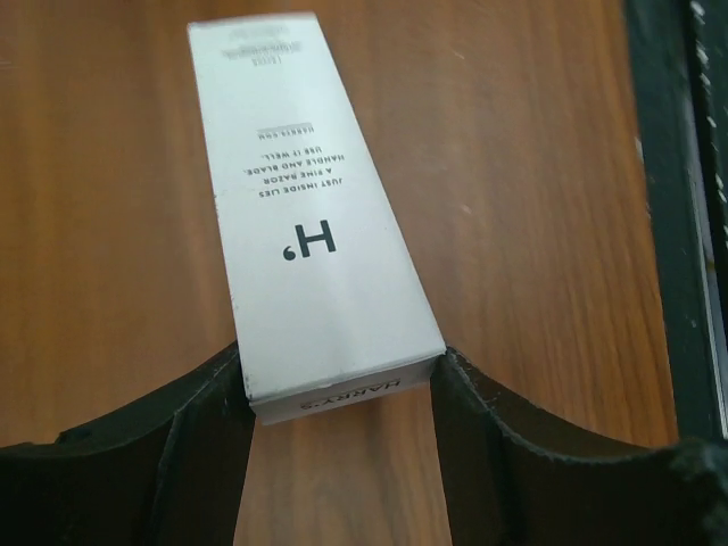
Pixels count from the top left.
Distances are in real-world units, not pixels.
Going straight from the spot at pixel (x=163, y=31) to the spot at pixel (x=556, y=292) covers 23.9 centimeters.
In this image, the depth of the spot at pixel (x=556, y=292) is roughly 22.1 centimeters.
The z-distance from the camera to the spot at pixel (x=163, y=31) is 22.3 centimeters.
